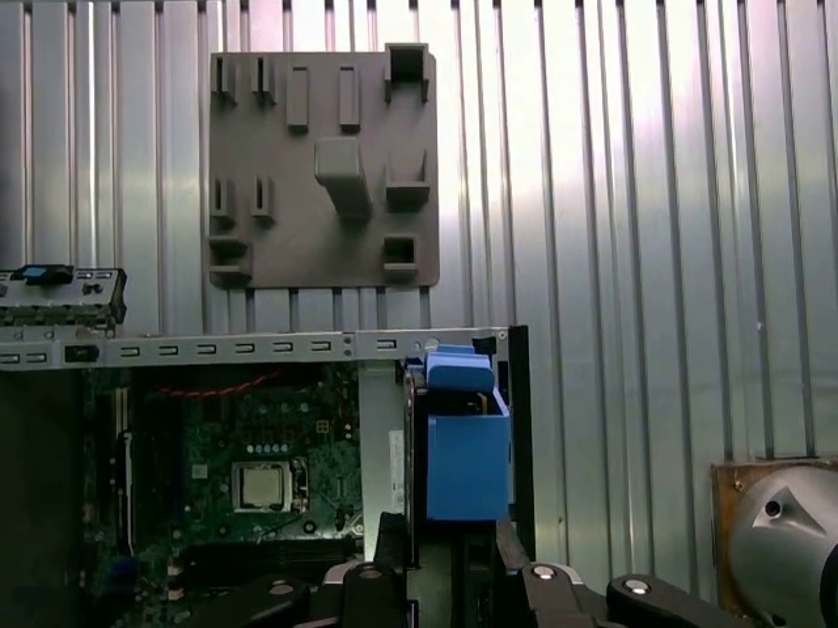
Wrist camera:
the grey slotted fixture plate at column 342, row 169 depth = 331 millimetres
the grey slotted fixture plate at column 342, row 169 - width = 204 millimetres
